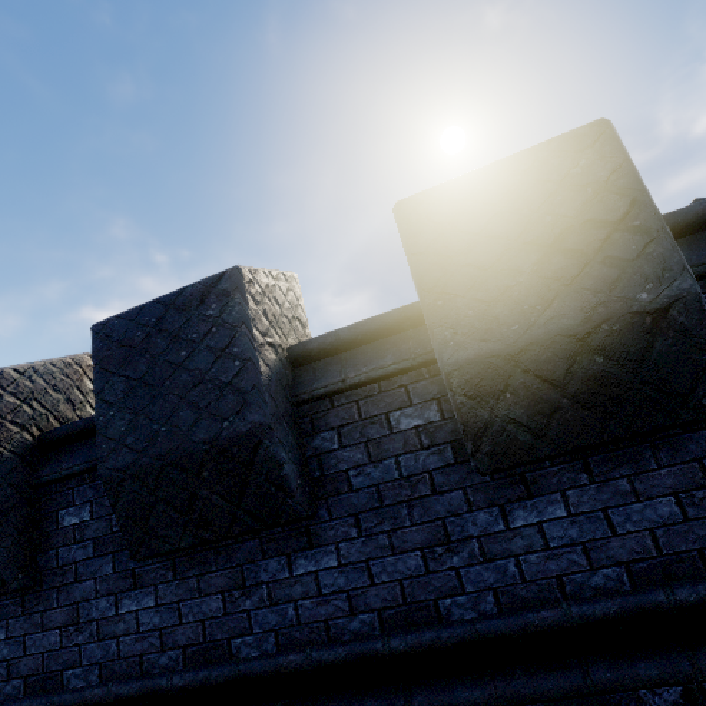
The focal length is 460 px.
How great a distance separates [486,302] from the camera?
266 centimetres

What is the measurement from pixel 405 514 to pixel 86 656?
2733 mm

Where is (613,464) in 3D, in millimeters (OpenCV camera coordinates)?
(1536, 661, 2688)

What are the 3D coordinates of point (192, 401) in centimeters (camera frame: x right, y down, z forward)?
(-108, 33, 309)

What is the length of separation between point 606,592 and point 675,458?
0.85m

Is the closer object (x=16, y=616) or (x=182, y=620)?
(x=182, y=620)

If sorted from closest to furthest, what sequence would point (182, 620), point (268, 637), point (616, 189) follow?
point (616, 189) < point (268, 637) < point (182, 620)

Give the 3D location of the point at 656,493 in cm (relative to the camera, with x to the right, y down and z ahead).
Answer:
(172, 80, 259)

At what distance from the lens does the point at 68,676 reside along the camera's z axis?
3447 millimetres

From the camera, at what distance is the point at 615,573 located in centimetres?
255

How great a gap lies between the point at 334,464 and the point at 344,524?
1.34 ft

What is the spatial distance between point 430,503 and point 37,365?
393 centimetres

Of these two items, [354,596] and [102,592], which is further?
[102,592]

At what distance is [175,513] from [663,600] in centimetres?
295

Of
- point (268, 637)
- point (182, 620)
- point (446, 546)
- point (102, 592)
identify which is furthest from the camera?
point (102, 592)

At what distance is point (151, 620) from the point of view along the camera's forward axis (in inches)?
132

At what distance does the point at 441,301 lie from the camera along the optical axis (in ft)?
9.00

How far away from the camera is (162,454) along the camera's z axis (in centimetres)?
307

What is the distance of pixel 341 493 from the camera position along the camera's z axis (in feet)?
10.3

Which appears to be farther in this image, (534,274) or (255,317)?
(255,317)

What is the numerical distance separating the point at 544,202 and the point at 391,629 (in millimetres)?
2758

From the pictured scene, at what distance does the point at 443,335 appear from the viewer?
8.82 feet

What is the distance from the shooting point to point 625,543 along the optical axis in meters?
2.57
